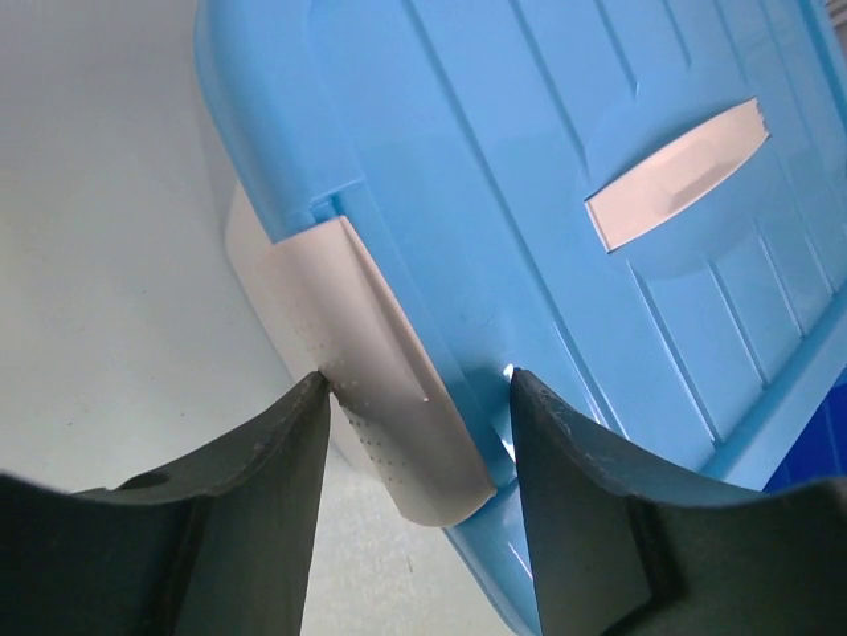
[request] white latch visible?
[reply] yes
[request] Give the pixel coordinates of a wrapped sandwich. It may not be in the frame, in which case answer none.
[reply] none
